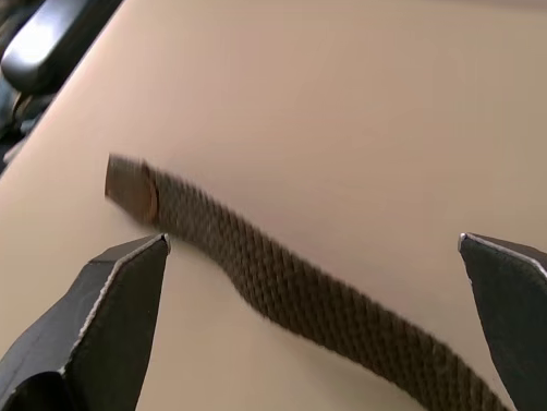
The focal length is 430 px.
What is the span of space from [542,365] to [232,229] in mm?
107

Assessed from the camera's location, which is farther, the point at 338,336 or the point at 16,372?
the point at 338,336

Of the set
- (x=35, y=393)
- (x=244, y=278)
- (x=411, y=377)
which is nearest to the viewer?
(x=35, y=393)

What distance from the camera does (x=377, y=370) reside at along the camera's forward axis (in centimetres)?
12.9

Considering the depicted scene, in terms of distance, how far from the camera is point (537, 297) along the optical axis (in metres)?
0.072

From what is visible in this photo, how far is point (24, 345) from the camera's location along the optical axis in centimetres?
6.2

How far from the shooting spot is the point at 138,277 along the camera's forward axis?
3.21 inches

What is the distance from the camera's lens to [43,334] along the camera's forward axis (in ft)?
0.207

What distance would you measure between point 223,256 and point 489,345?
10.3 centimetres

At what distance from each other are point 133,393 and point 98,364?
1.6cm

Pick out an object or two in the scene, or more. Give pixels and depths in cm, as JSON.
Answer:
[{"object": "braided belt", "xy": [306, 299], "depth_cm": 13.4}]

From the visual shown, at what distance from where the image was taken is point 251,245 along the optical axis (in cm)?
14.8

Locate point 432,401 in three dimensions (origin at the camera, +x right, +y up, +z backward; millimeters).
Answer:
(46, -57, -120)

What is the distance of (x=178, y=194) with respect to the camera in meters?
0.181

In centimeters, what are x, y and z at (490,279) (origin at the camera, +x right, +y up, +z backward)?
(4.6, -1.6, -8.9)

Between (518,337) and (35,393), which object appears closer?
(35,393)

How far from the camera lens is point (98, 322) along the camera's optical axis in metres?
0.065
